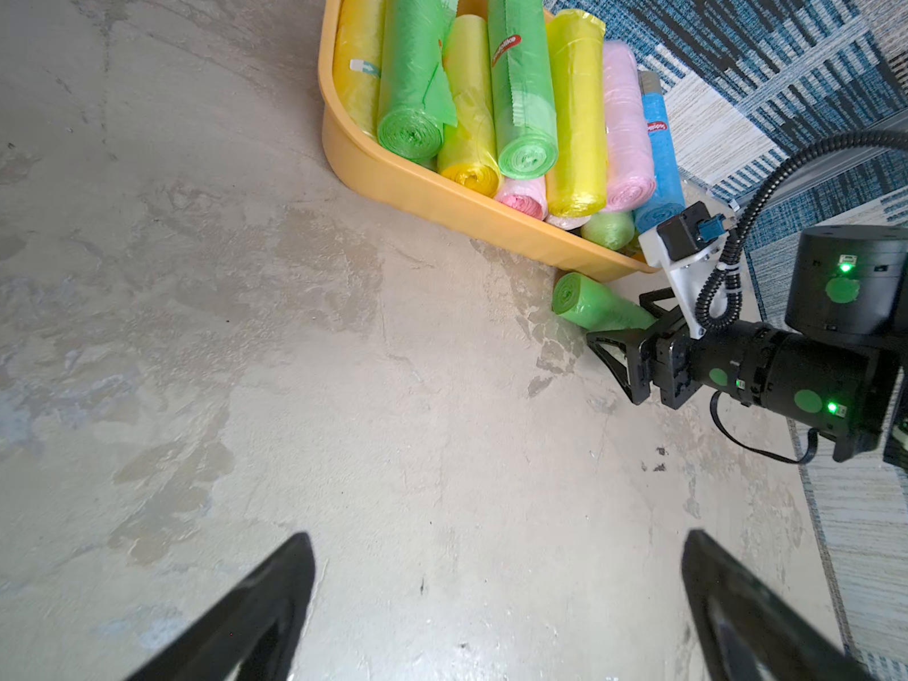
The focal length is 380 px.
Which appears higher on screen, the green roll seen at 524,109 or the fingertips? the green roll seen at 524,109
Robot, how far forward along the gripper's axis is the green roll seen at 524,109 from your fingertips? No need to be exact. around 215mm
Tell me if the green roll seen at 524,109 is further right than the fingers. yes
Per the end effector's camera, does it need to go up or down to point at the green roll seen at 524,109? up
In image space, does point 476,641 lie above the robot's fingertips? no
